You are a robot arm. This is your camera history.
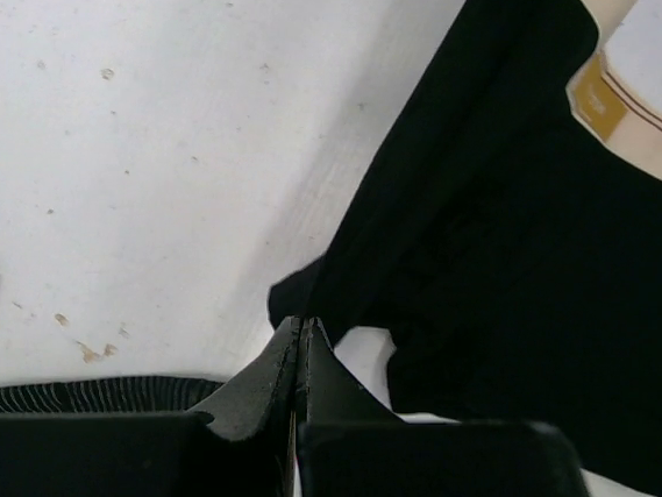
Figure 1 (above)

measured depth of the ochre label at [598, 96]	27.4 centimeters
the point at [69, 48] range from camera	29.9 centimeters
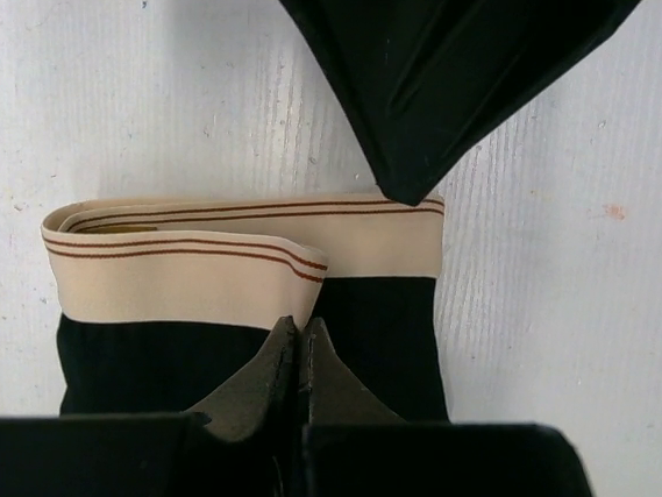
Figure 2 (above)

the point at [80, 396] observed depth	19.4 centimeters
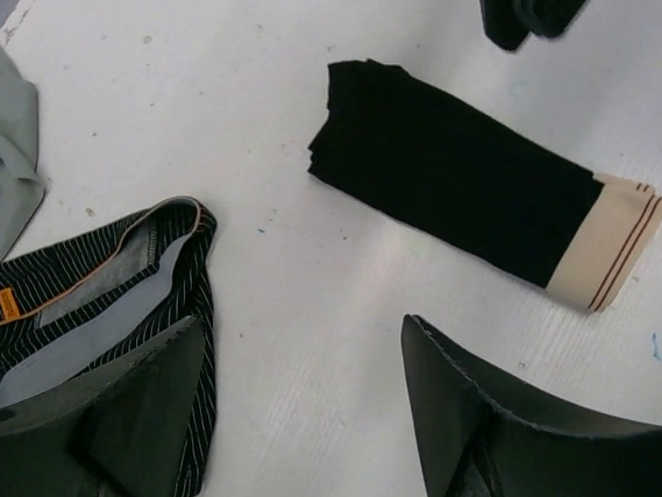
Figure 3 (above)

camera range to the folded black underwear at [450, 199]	31.0 centimeters
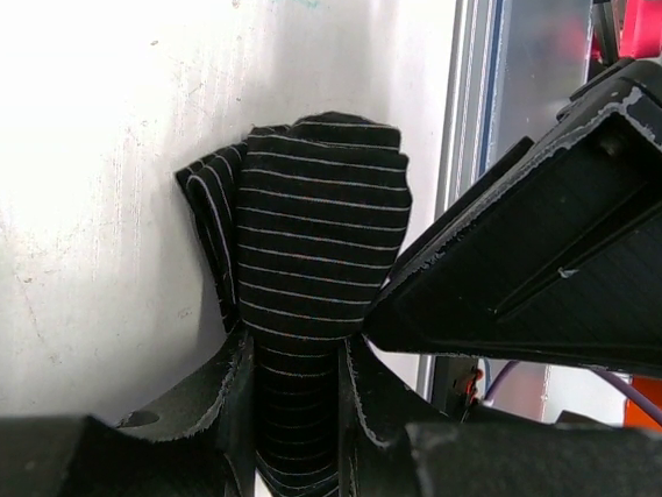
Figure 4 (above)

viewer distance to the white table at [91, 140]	10.3 centimeters
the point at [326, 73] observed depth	17.3 centimeters
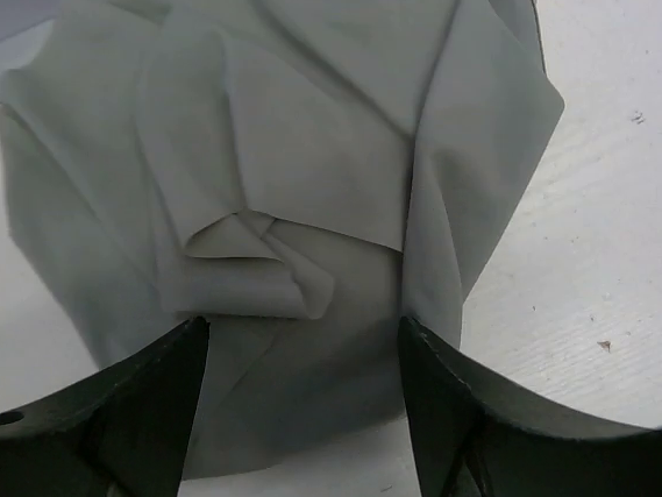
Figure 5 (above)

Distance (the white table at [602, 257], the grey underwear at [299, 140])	11.3 centimeters
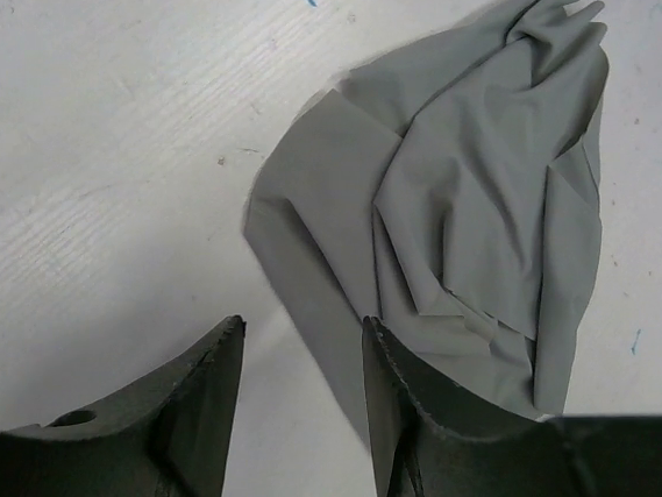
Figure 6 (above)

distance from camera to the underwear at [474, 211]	22.5 centimeters
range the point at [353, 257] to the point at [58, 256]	11.6 centimeters
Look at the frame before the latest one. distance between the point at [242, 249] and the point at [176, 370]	4.6 centimeters
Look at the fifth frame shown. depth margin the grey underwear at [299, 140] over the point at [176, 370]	3.8 centimeters
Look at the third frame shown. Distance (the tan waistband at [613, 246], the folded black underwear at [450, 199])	10.2 centimeters
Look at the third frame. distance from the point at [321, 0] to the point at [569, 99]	21.1 centimeters
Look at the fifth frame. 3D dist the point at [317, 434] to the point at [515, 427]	10.3 centimeters
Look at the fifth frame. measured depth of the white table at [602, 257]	15.9 centimeters
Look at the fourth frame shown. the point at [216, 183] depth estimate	11.7 centimeters
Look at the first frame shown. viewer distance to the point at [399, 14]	28.8 centimeters
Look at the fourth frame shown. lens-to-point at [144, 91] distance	11.2 centimeters
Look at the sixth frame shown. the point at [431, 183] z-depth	21.4 centimeters
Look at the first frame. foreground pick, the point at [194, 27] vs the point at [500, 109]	The point at [500, 109]
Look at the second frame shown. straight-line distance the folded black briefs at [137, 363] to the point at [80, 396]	3.7 centimeters
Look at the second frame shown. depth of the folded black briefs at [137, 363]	18.1 centimeters
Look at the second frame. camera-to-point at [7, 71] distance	19.3 centimeters
